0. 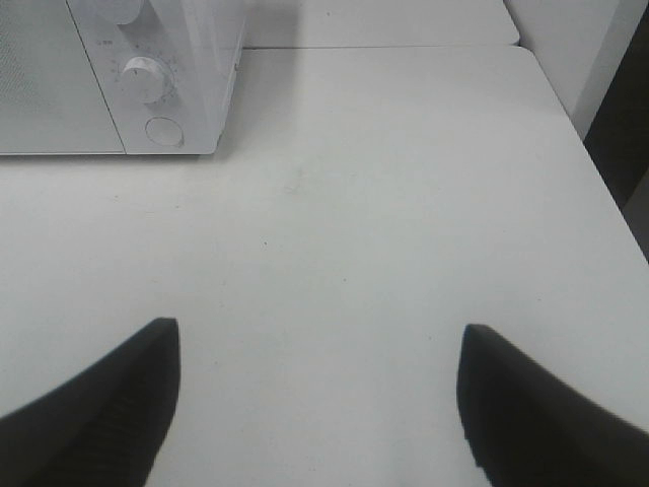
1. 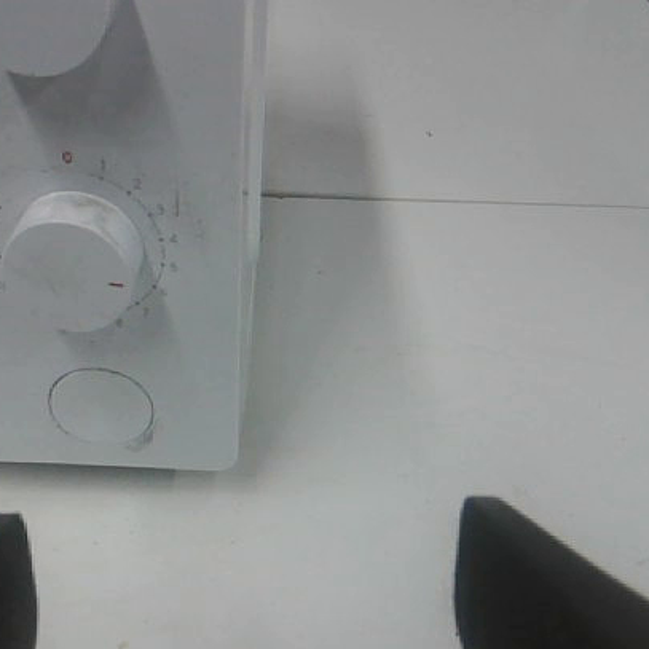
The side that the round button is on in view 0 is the left.
